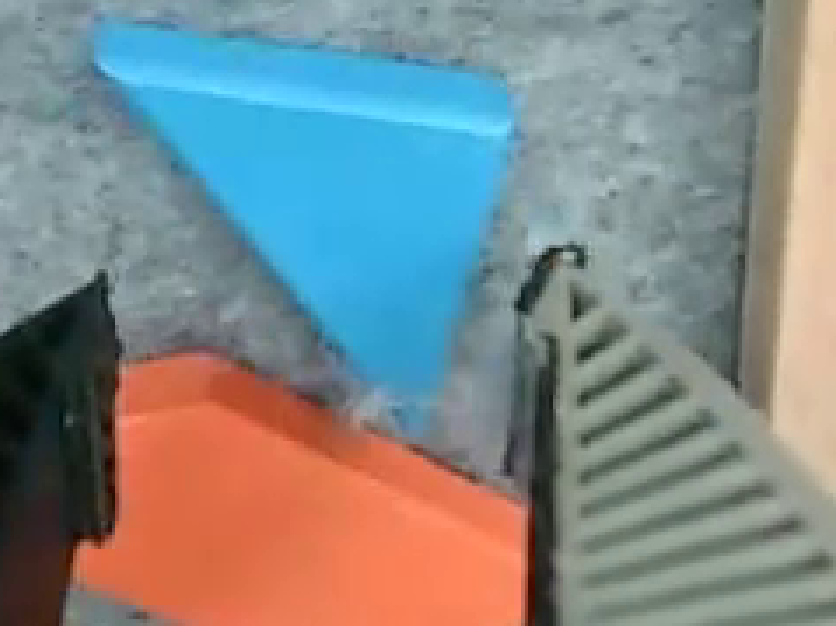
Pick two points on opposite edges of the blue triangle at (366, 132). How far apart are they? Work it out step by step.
Actual size: about 2.1 cm
Endpoints: (244, 235), (442, 68)
Size in pixels = sqrt((442 - 244)^2 + (235 - 68)^2) = 259 px
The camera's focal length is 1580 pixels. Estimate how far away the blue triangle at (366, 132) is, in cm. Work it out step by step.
Distance from the camera = focal length * actual size / size in pixels = 1580 * 2.1 / 259 = 12.8 cm
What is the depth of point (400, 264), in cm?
13.3
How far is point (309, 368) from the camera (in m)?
0.148
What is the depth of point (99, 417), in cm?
12.0
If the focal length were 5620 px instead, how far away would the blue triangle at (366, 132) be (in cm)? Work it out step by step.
Distance from the camera = focal length * actual size / size in pixels = 5620 * 2.1 / 259 = 45.6 cm
